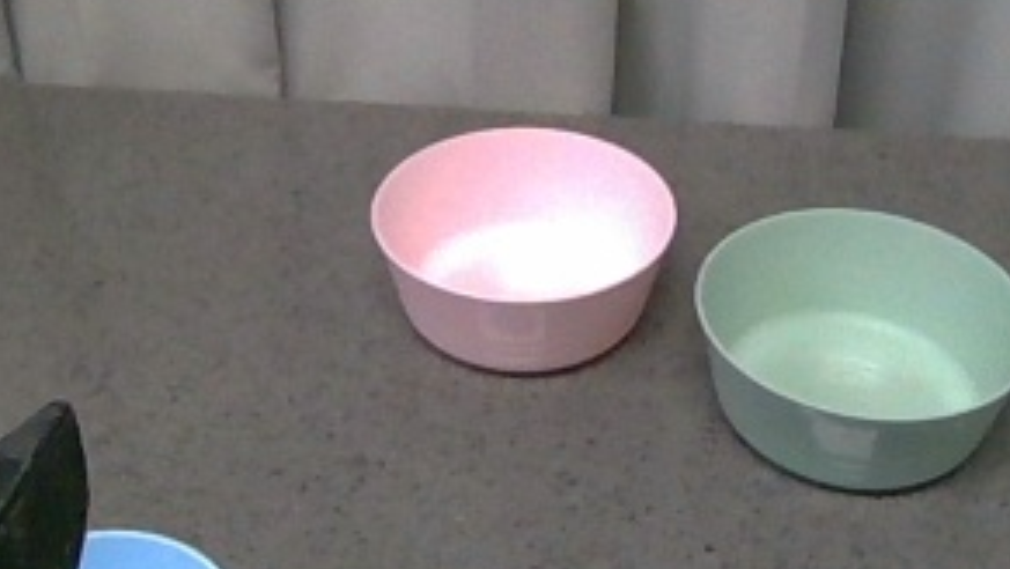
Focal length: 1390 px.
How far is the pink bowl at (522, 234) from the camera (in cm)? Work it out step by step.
Actual span ≈ 11.2 cm
Edges: (383, 251), (664, 251)
Span in pixels = 664 - 383 = 281 px
Distance = focal length · actual span / span in pixels = 1390 · 11.2 / 281 = 55.4 cm
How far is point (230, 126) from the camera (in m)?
0.691
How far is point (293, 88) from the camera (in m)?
0.736
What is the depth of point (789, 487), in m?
0.474
